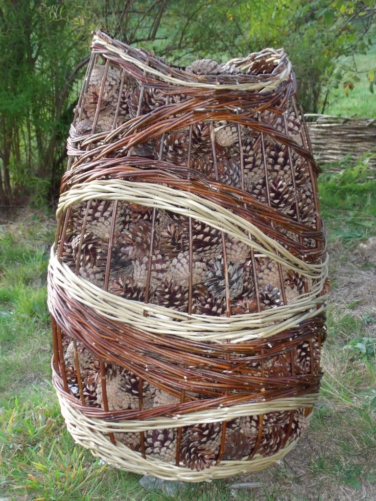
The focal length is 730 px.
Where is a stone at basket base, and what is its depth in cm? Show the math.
Location: (161, 485)
Opposite edges: (139, 480), (183, 486)
Apparent span = sqrt((183 - 139)**2 + (486 - 480)**2) = 44 px
Actual span ~ 8.0 cm
Distance from the camera = focal length * actual span / apparent span = 730 * 8.0 / 44 = 132.7 cm
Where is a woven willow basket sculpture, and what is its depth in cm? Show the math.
Location: (186, 266)
Opposite edges: (186, 67), (189, 479)
Apparent span = sqrt((189 - 186)**2 + (479 - 67)**2) = 412 px
Actual span ~ 65.3 cm
Distance from the camera = focal length * actual span / apparent span = 730 * 65.3 / 412 = 115.7 cm
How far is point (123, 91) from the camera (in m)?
1.190
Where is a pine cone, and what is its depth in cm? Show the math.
Location: (97, 219)
Opposite edges: (73, 217), (122, 220)
Apparent span = sqrt((122 - 73)**2 + (220 - 217)**2) = 49 px
Actual span ~ 7.9 cm
Distance from the camera = focal length * actual span / apparent span = 730 * 7.9 / 49 = 117.7 cm
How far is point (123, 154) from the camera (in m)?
1.121
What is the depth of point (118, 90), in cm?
119.4
